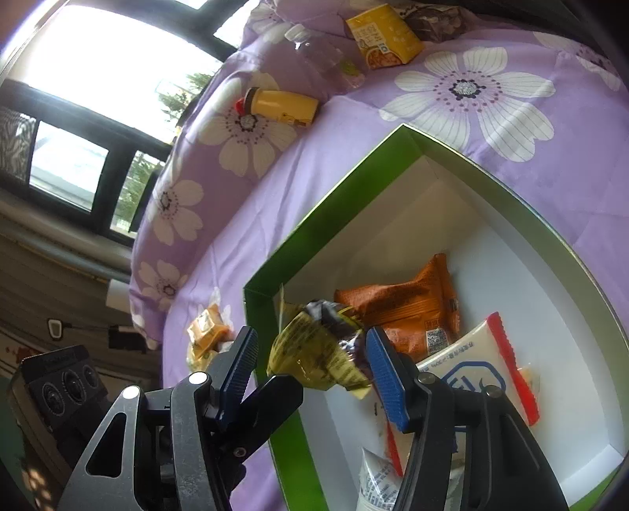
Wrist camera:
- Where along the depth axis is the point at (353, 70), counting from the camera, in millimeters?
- 324 mm
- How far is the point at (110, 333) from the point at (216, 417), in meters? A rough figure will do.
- 1.65 m
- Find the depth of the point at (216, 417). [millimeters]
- 65 mm
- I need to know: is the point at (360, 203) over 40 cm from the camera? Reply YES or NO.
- NO
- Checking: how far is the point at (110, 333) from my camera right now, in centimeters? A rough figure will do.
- 109 cm
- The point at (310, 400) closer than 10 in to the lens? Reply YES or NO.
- YES
